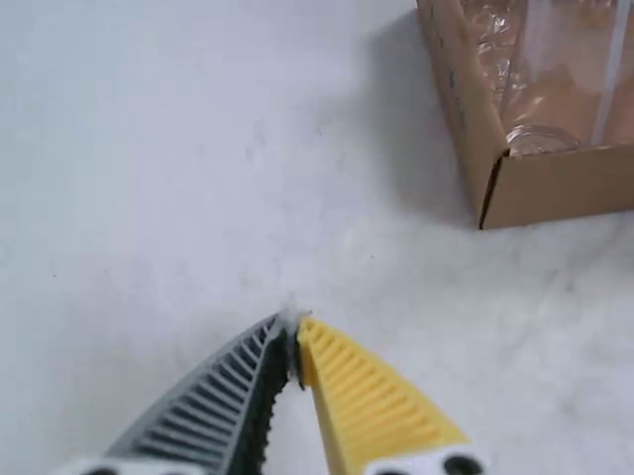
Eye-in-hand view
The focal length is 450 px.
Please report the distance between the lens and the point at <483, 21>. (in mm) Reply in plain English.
The z-distance from the camera to the point at <483, 21> is 242 mm.
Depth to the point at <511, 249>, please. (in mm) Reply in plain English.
Along the camera's viewing axis, the point at <511, 249> is 182 mm out.
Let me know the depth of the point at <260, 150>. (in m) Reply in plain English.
The point at <260, 150> sits 0.230 m from the camera.
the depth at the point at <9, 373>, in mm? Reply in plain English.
The point at <9, 373> has a depth from the camera of 198 mm.
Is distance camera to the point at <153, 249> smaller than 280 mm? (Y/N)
Y
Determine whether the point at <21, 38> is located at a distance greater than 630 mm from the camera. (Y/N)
N
